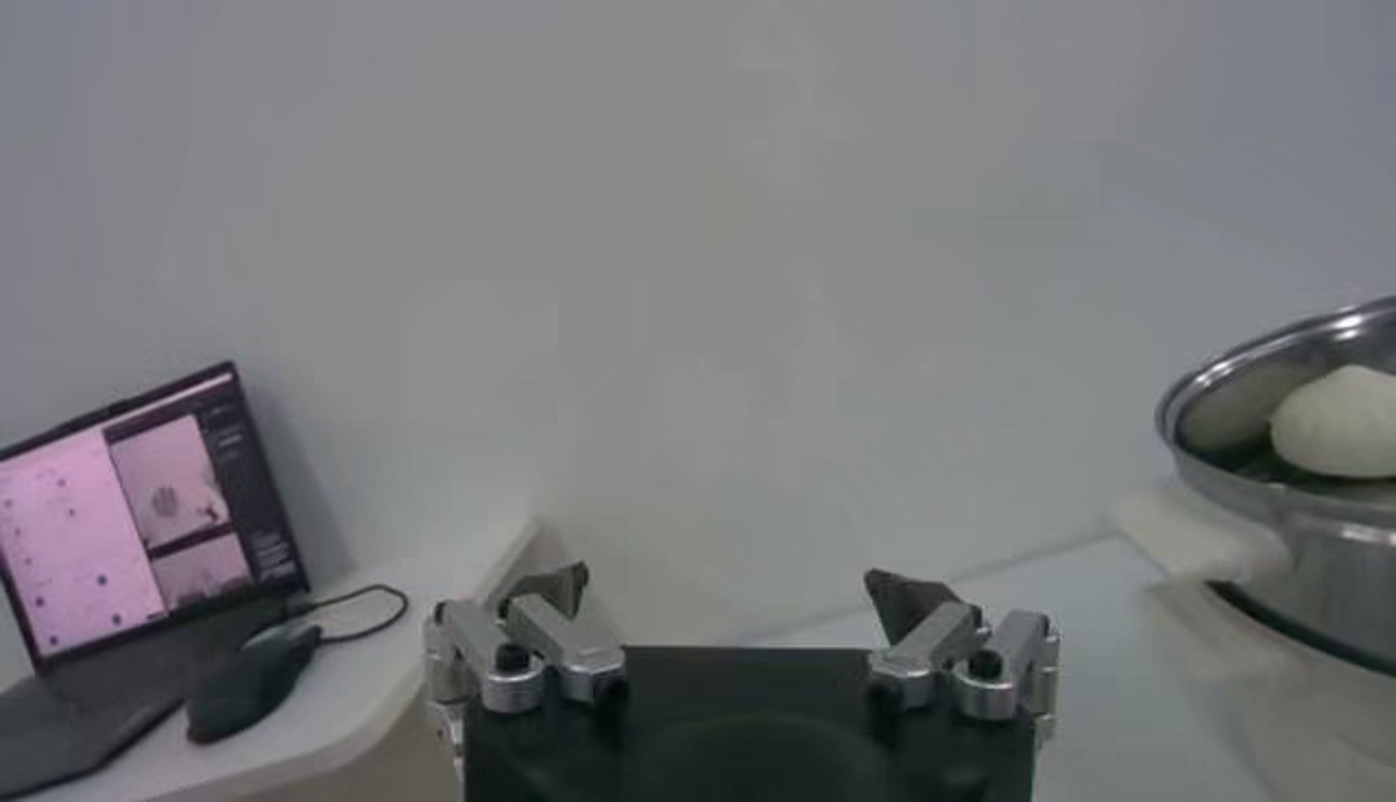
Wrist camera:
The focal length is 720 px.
In the real world, how long is the mouse?
Answer:
Maybe 119 mm.
Tell me which of the steamer and the mouse is more distant from the lens.
Answer:
Probably the mouse.
The steamer at (x=1336, y=559) is how far from the mouse at (x=251, y=683)?
Answer:
622 mm or so.
Work out how far the laptop is from the camera's viewpoint.
Answer:
Depth: 756 mm.
